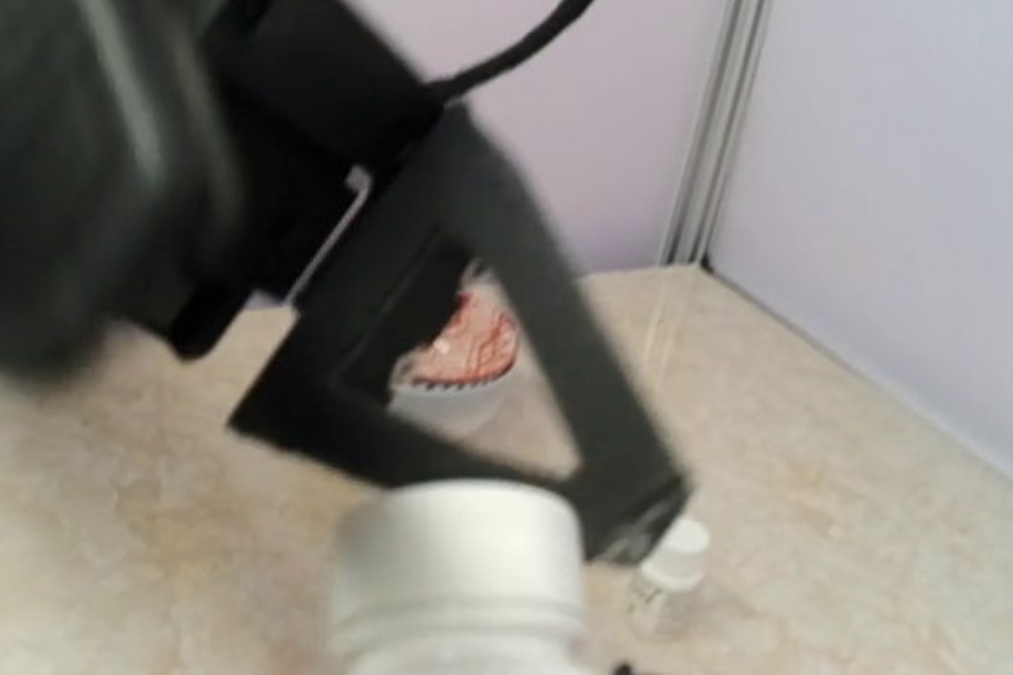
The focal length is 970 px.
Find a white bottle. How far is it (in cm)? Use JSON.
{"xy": [455, 580], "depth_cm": 8.1}
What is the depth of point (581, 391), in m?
0.135
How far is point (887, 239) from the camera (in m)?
0.784
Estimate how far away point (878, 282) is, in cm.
79.3
